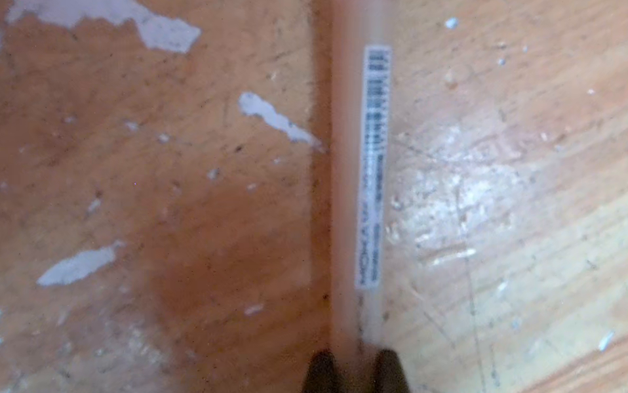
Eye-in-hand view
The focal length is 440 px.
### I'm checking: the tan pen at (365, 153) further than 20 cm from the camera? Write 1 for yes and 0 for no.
0

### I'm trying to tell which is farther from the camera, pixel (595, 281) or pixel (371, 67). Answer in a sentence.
Pixel (595, 281), it's more distant.

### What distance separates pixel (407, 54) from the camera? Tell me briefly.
8.5 cm.

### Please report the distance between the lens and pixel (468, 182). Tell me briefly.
9.4 cm.

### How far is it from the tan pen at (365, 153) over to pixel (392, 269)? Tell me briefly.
Approximately 3.0 cm.

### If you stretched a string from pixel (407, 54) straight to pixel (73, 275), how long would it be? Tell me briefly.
Just about 7.7 cm.

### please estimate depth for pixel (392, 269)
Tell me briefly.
Roughly 9.9 cm.

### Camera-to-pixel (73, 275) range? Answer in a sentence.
Pixel (73, 275) sits about 9.4 cm away.

